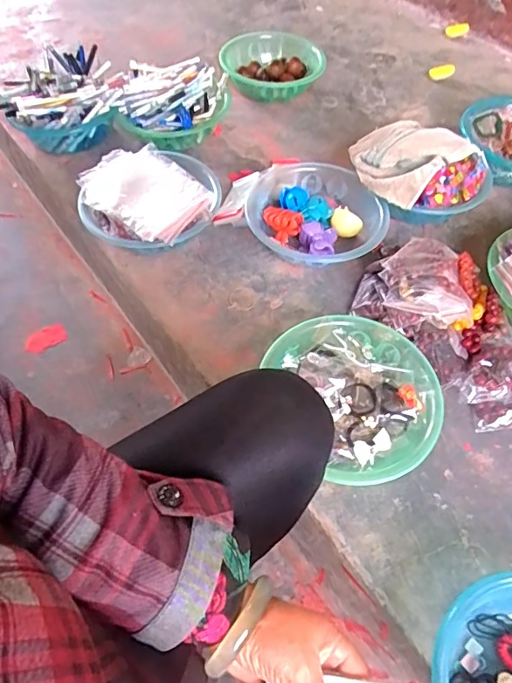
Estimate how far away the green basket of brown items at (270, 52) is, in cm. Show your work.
Opposite edges: (218, 64), (326, 64)
Actual span ≈ 24.5 cm
Span in pixels = 326 - 218 = 108 px
Focal length ≈ 490 px
Distance = focal length × actual span / span in pixels = 490 × 24.5 / 108 = 111.2 cm
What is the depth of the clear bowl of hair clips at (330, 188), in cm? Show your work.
Opposite edges: (244, 214), (389, 214)
Actual span ≈ 25.4 cm
Span in pixels = 389 - 244 = 145 px
Distance = focal length × actual span / span in pixels = 490 × 25.4 / 145 = 85.8 cm
